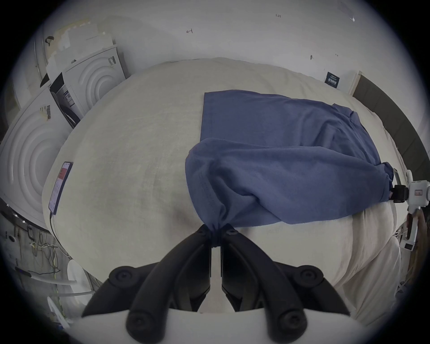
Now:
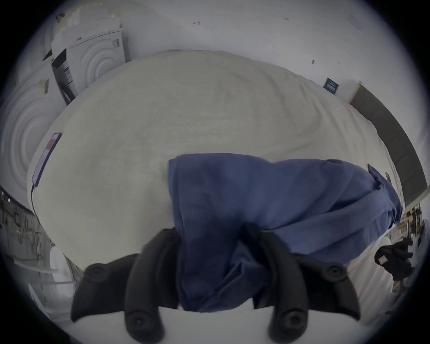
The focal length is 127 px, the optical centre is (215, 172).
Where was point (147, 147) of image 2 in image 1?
[159, 186]
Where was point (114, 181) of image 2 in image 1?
[135, 219]
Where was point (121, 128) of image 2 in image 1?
[131, 164]
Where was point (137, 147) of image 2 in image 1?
[150, 185]
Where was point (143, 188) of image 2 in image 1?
[161, 226]
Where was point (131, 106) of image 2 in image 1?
[137, 137]
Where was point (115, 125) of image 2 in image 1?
[125, 160]
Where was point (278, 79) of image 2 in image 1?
[278, 85]
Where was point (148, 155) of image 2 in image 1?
[162, 194]
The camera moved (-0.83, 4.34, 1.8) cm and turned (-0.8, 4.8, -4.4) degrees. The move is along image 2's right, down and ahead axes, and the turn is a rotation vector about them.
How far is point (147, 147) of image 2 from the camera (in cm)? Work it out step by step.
In image 1: (159, 186)
Lens distortion: too large to triangulate
Depth ≈ 14.9 cm
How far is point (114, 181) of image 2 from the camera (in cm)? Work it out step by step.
In image 1: (135, 219)
Lens distortion: too large to triangulate
Depth ≈ 12.2 cm
